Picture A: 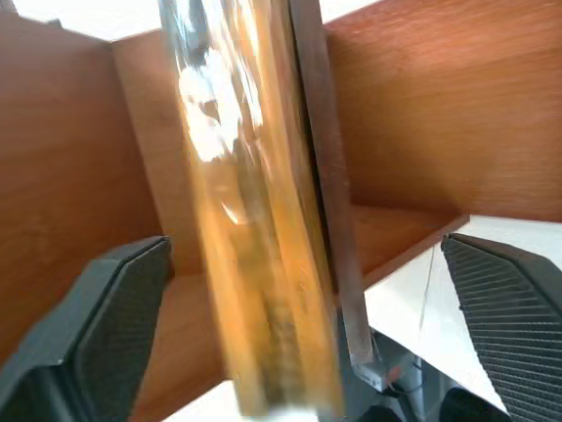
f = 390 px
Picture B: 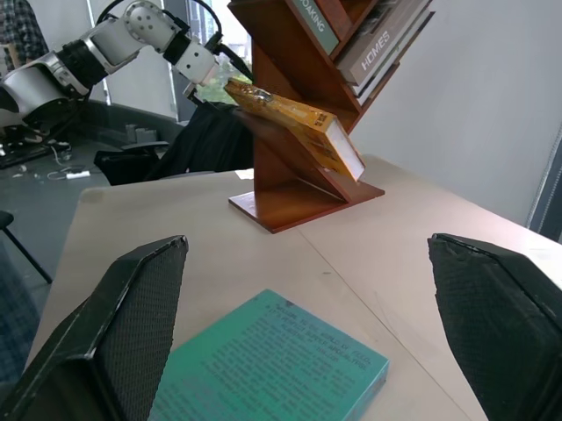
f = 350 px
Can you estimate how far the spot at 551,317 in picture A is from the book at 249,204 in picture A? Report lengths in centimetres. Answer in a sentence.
Between the book at 249,204 in picture A and the spot at 551,317 in picture A, the distance is 6.4 cm.
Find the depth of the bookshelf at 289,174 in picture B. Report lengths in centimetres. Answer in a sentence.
Measured from the camera, the bookshelf at 289,174 in picture B is 75.7 cm away.
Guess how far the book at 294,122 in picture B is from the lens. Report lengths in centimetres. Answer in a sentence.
The distance from the camera to the book at 294,122 in picture B is 51.6 cm.
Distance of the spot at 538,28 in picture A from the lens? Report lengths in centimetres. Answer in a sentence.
Seen from the camera, the spot at 538,28 in picture A lies at a depth of 21.5 cm.
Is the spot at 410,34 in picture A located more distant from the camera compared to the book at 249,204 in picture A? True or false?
True.
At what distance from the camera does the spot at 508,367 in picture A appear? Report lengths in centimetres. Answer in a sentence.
The z-distance from the camera to the spot at 508,367 in picture A is 8.0 cm.
